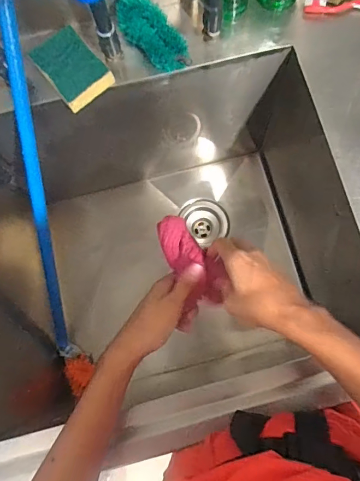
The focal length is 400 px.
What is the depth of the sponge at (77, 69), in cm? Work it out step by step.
Opposite edges: (49, 37), (96, 98)
Physical size ~ 10.5 cm
Size in pixels = sqrt((96 - 49)**2 + (98 - 37)**2) = 77 px
Depth = focal length * physical size / size in pixels = 400 * 10.5 / 77 = 54.5 cm
